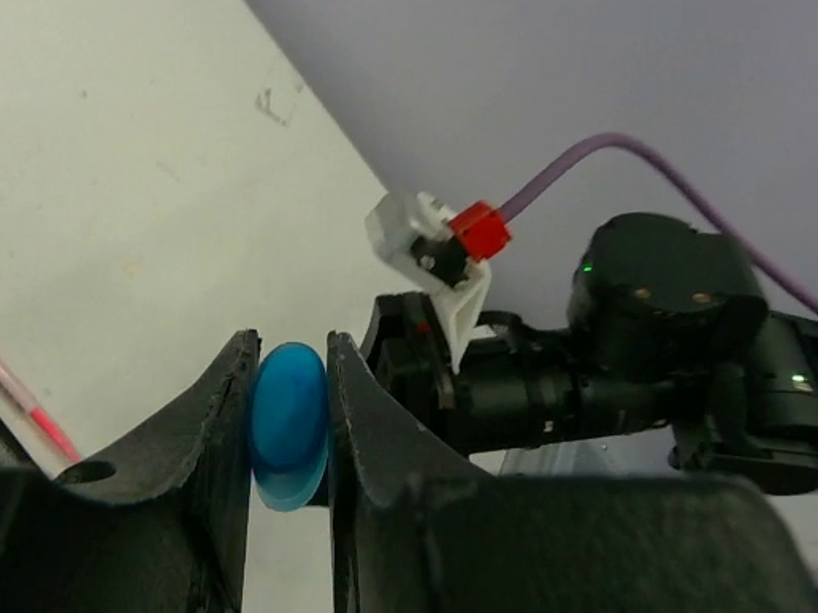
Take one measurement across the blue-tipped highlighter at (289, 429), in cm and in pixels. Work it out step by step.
Actual size ≈ 3.1 cm
Endpoints: (289, 344), (289, 510)
Apparent size = 510 - 344 = 166 px
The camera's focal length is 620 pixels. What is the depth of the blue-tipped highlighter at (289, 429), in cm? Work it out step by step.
Distance from the camera = focal length × actual size / apparent size = 620 × 3.1 / 166 = 11.6 cm
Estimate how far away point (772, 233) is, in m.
0.613
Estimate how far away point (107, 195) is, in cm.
46.6
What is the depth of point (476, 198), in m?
0.748
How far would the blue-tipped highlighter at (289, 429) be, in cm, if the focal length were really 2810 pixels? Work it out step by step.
Distance from the camera = focal length × actual size / apparent size = 2810 × 3.1 / 166 = 52.5 cm
